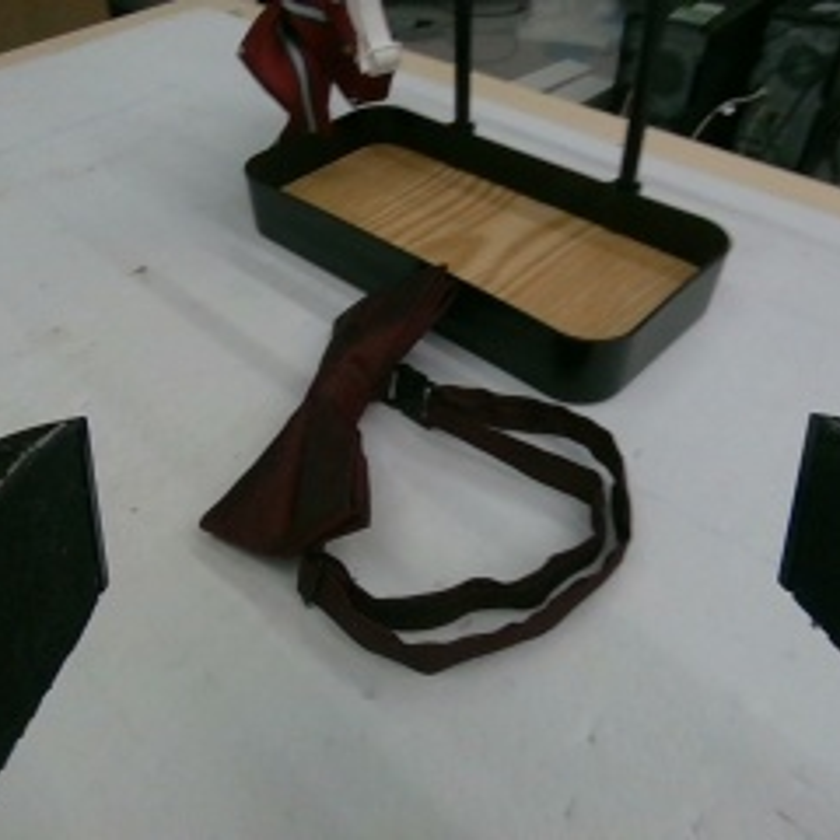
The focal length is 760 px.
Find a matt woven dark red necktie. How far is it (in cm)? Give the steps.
Position in the image: (295, 502)
Edges: (311, 390), (586, 595)
Apparent size = √((586 - 311)² + (595 - 390)²) = 343 px
Real size ≈ 10.4 cm
Depth = focal length · real size / apparent size = 760 · 10.4 / 343 = 23.0 cm
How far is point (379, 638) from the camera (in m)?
0.202
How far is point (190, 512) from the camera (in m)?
0.245
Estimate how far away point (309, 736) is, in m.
0.192
